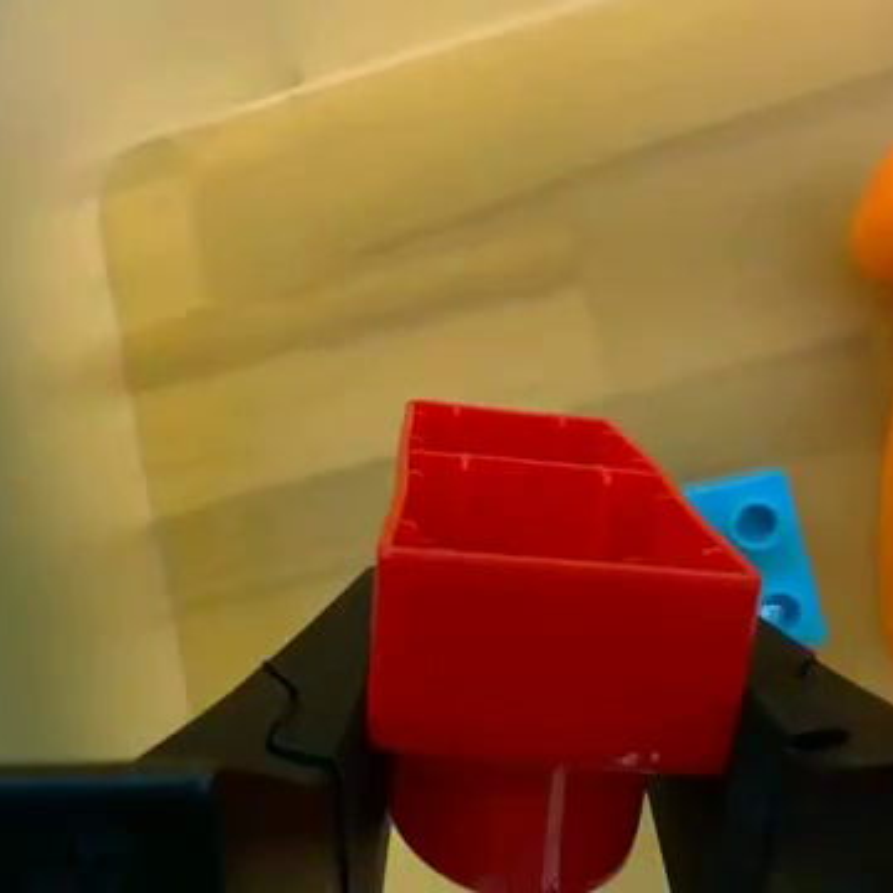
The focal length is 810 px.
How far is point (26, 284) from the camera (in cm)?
19.8
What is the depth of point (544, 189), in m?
0.17
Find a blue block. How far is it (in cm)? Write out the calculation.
Pixel: (747, 507)
Edges: (729, 476), (827, 629)
Size in pixels = sqrt((827 - 729)**2 + (629 - 476)**2) = 182 px
Physical size ~ 3.3 cm
Depth = focal length * physical size / size in pixels = 810 * 3.3 / 182 = 14.7 cm
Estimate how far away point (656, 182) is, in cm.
16.8
